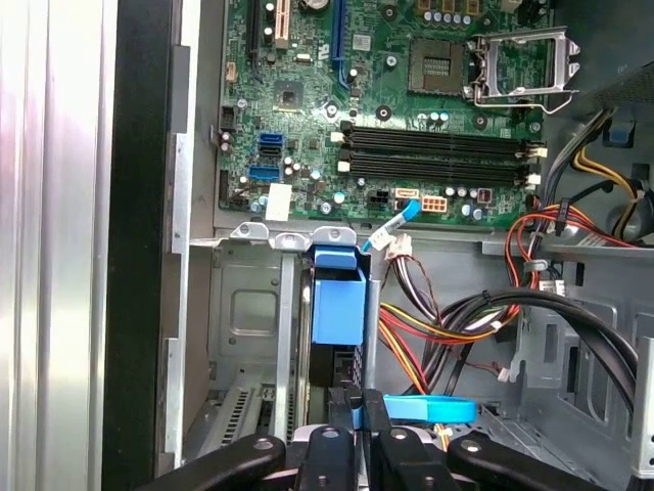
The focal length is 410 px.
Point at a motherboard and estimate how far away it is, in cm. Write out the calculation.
Pixel: (348, 107)
Endpoints: (220, 102), (542, 114)
Span in the image = sqrt((542 - 220)^2 + (114 - 102)^2) = 322 px
Physical span: about 24.5 cm
Depth = focal length * physical span / span in the image = 410 * 24.5 / 322 = 31.2 cm
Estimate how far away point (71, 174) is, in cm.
30.9
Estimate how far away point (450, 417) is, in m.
0.192
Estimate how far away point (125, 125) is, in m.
0.141
